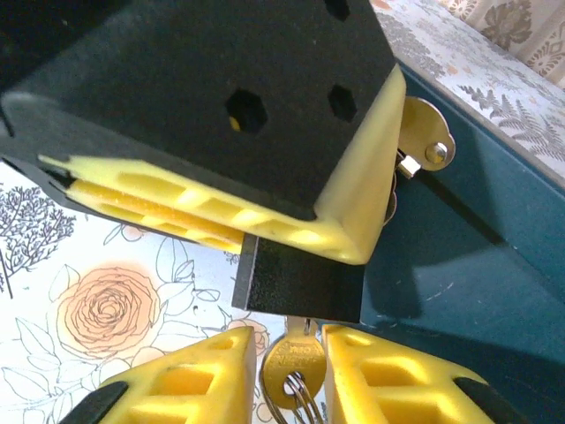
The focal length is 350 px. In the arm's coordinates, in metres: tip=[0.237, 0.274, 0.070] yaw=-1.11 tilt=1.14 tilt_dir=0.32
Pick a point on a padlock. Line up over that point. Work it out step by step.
Padlock: pixel (295, 284)
Where the gripper would land: (289, 343)
Offset right in the image: about -0.008 m
Offset up in the image: about 0.002 m
Image right, in the arm's axes = (cos(yaw), sin(yaw)) = (cos(-1.11), sin(-1.11)) = (0.445, -0.896)
Image up, in the arm's axes = (-sin(yaw), cos(yaw)) = (0.896, 0.445)
Move = offset right * image right + offset up * image up = -0.008 * (0.445, -0.896) + 0.002 * (0.896, 0.445) = (-0.002, 0.008) m
Goal = tip + move = (0.237, 0.274) + (-0.002, 0.008) = (0.235, 0.282) m
Distance to move = sqrt((-0.002)^2 + 0.008^2) = 0.008 m
Lined up before the move (within 0.02 m)? 0.008 < 0.02, so yes
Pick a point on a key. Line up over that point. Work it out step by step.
Key: pixel (286, 378)
Where the gripper would land: (289, 343)
Offset right in the image: about -0.002 m
Offset up in the image: about -0.010 m
Image right, in the arm's axes = (cos(yaw), sin(yaw)) = (cos(-1.11), sin(-1.11)) = (0.445, -0.896)
Image up, in the arm's axes = (-sin(yaw), cos(yaw)) = (0.896, 0.445)
Move = offset right * image right + offset up * image up = -0.002 * (0.445, -0.896) + (-0.010) * (0.896, 0.445) = (-0.010, -0.003) m
Goal = tip + move = (0.237, 0.274) + (-0.010, -0.003) = (0.227, 0.271) m
Distance to move = sqrt((-0.010)^2 + (-0.003)^2) = 0.010 m
Lined up before the move (within 0.02 m)? 0.010 < 0.02, so yes
